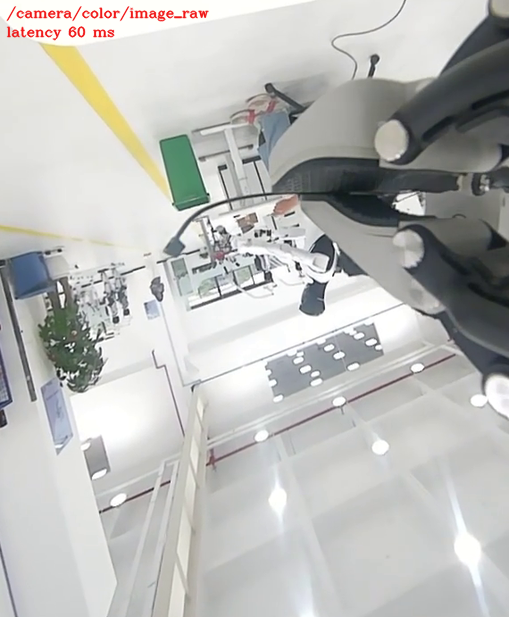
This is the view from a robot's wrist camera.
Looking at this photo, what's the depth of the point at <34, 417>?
It's about 4.76 m away.
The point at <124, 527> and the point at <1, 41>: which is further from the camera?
The point at <124, 527> sits farther back.
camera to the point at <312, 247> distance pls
The camera is 2.83 m from the point at <312, 247>.
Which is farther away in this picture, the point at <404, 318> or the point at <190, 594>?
The point at <404, 318>, it's more distant.
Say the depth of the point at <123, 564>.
About 6.37 m.
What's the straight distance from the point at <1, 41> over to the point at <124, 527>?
Just about 7.02 m.
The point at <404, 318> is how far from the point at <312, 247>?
approx 5.24 m
